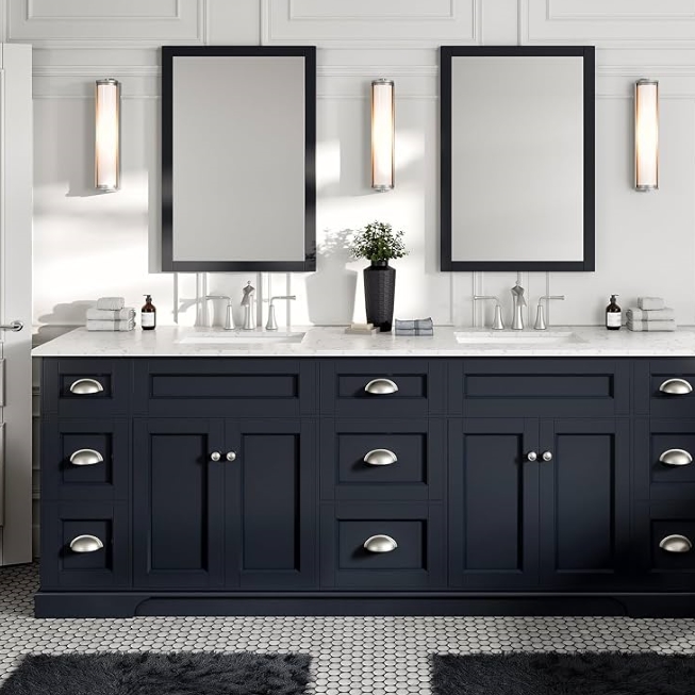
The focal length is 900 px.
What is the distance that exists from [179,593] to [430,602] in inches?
35.5

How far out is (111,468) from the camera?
3.27 m

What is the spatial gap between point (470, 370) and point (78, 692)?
162 cm

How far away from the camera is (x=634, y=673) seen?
2759 mm

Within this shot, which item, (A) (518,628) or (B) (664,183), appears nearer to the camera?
(A) (518,628)

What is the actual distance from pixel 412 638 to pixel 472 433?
28.5 inches

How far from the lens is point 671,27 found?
3717 mm

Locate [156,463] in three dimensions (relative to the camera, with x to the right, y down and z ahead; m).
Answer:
(-0.68, 0.41, 3.26)

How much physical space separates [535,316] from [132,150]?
6.04ft

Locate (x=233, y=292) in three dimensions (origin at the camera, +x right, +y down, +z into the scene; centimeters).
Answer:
(-49, -24, 388)

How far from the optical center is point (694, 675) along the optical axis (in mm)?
2740

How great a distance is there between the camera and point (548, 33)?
3729mm

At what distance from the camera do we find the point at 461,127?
374 cm

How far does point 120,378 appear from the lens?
10.6ft

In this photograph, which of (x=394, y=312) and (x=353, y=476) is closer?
(x=353, y=476)

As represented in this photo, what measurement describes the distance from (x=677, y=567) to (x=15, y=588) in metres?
2.52

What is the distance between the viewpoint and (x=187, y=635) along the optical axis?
10.2 feet

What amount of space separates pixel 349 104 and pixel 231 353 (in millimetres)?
1266

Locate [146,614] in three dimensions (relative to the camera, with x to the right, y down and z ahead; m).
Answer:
(-0.72, 0.96, 3.29)

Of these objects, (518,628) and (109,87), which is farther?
(109,87)

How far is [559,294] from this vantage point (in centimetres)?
383
